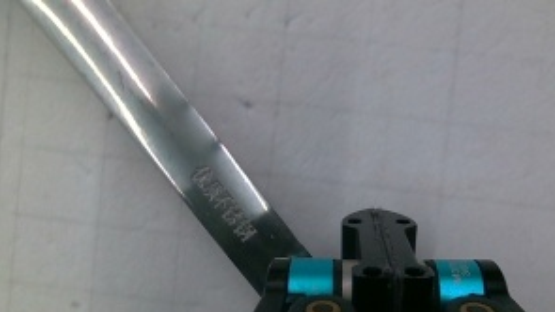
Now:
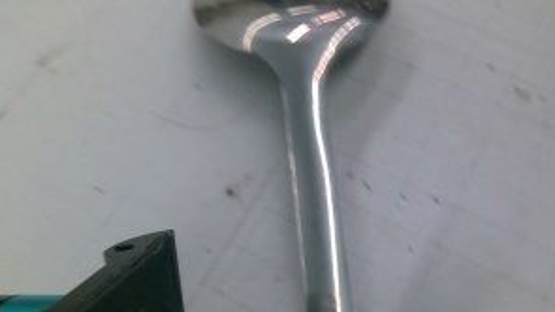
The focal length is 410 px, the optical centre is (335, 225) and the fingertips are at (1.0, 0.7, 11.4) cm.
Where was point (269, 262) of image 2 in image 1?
[55, 286]
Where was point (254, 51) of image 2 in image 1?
out of view
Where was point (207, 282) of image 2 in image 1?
out of view
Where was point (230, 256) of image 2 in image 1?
out of view
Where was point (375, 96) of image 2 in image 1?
out of view
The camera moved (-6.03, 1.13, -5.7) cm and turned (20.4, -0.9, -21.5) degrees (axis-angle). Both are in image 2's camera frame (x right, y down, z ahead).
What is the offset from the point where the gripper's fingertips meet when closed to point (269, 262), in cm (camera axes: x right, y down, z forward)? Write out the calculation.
Match in image 1: (55, 286)
Lens distortion: small
Corrected for the turn = (55, 286) rotated by (-20.4, 0.9, 21.5) degrees = (13, 325)
Disparity in x = 13 − 269 = -256 px
Pixels from centre = 13 − 335 = -322 px
Depth = (focal length × move right − pixels from centre × move ahead) / disparity = (410 × (-6.03) − (-322) × (-5.7)) / (-256) = (-2472.3 − 1835.4) / (-256) = -4307.7 / (-256) = 16.8 cm
Right of the camera = (x − centre x) × depth / focal length = (269 − 335) × 16.8 / 410 = -2.7 cm
Down from the camera = (y − centre y) × depth / focal length = (262 − 225) × 16.8 / 410 = 1.5 cm
From the fingertips = (right, down, depth) − fingertips = (-2.7, 1.5, 16.8) − (1.0, 0.7, 11.4) = (-3.7, 0.8, 5.4) cm
Between the fingers? no
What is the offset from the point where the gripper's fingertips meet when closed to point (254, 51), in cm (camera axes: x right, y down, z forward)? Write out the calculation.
Match in image 1: out of view, so can't triangulate
Estimated depth ≈ 19.3 cm
Right of the camera = (x − centre x) × depth / focal length = (254 − 335) × 19.3 / 410 = -3.8 cm
Down from the camera = (y − centre y) × depth / focal length = (51 − 225) × 19.3 / 410 = -8.2 cm
From the fingertips = (right, down, depth) − fingertips = (-3.8, -8.2, 19.3) − (1.0, 0.7, 11.4) = (-4.8, -8.9, 7.9) cm
Between the fingers? no
